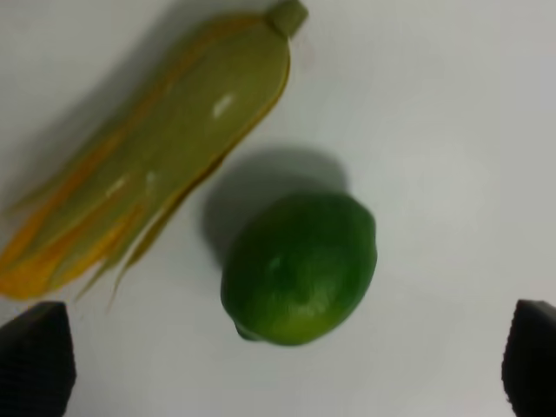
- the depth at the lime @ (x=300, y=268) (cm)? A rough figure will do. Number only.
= 22
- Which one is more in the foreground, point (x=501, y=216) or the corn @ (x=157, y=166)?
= corn @ (x=157, y=166)
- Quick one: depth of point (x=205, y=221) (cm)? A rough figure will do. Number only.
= 28
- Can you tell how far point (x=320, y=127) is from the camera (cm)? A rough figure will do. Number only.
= 26
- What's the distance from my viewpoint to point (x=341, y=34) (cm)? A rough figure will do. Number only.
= 25
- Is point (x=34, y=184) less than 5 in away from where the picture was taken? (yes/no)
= no
